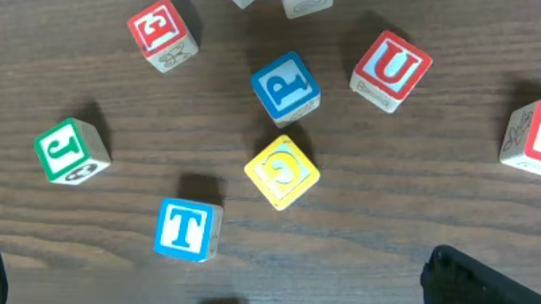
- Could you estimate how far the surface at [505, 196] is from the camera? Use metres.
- Somewhere near 0.257 m.
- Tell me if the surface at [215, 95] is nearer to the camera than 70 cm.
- yes
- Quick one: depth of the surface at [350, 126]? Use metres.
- It's about 0.268 m away.
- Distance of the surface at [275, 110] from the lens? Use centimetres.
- Around 24.2 cm.
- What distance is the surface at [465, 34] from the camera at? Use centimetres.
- That's 26.9 cm.
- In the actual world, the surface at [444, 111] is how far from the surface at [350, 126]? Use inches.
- I'd say 2.1 in.
